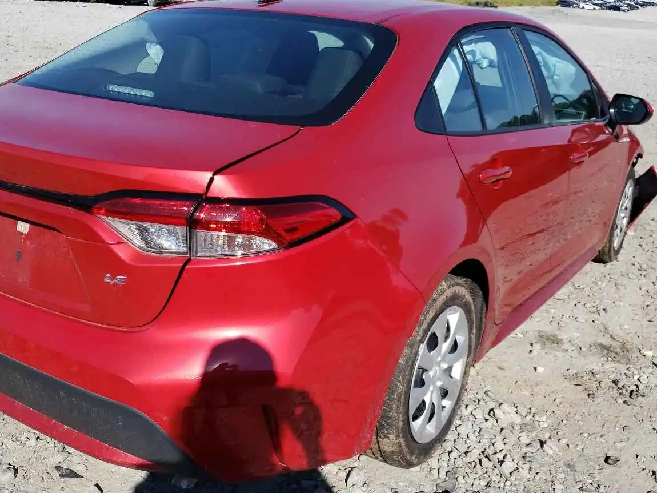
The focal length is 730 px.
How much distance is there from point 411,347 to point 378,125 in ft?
2.47

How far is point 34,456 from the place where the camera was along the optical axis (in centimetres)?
271

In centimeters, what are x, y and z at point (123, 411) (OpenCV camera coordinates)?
(-57, 46, 201)

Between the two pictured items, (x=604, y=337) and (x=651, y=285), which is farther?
(x=651, y=285)

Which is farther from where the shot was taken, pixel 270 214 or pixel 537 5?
pixel 537 5

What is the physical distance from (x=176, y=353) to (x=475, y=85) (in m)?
1.73

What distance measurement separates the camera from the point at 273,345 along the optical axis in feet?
6.50

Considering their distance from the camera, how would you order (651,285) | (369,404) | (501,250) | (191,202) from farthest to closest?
(651,285)
(501,250)
(369,404)
(191,202)

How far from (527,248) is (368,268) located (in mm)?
1385

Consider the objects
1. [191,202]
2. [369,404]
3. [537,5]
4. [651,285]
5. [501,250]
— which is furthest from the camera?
[537,5]

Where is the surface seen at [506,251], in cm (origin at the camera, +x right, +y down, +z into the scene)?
(74, 2, 309)

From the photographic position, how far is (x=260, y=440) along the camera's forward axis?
2082mm

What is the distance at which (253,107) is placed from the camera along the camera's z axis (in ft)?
7.81

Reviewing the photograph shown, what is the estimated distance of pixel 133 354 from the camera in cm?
197

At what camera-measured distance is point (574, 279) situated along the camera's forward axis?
5.07m

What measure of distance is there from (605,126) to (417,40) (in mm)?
1896

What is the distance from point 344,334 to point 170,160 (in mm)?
713

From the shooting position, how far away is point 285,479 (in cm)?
274

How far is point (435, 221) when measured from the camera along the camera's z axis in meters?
2.48

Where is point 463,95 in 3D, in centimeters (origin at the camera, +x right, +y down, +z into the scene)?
(53, -60, 291)

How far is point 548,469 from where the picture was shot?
9.76 feet

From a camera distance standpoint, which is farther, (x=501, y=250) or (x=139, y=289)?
(x=501, y=250)

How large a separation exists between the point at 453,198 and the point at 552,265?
138cm
